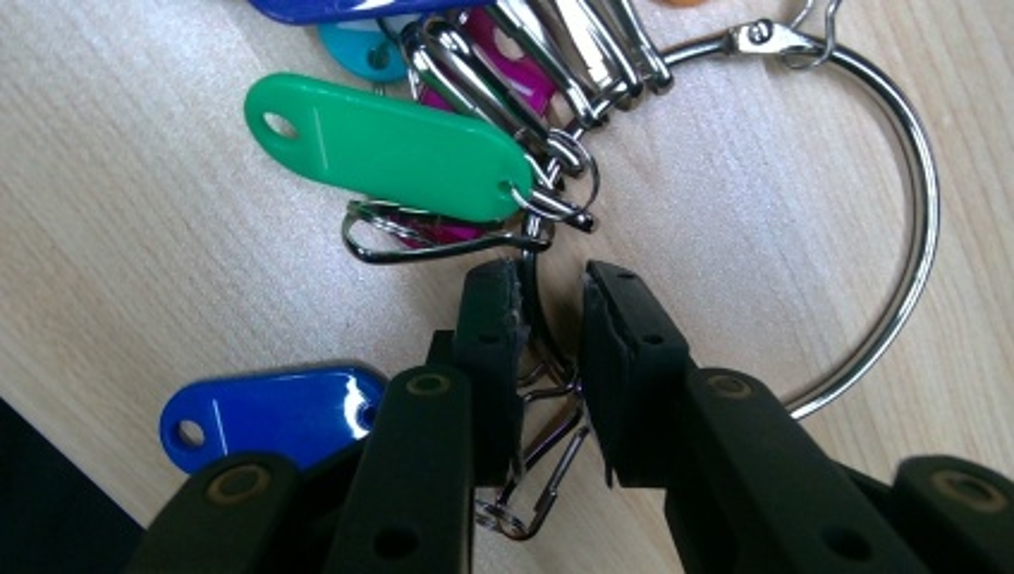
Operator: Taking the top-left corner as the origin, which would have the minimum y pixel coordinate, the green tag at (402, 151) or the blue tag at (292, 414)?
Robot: The green tag
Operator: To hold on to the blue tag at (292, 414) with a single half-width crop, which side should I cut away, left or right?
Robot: Right
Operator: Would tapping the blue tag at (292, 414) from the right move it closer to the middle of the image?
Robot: No
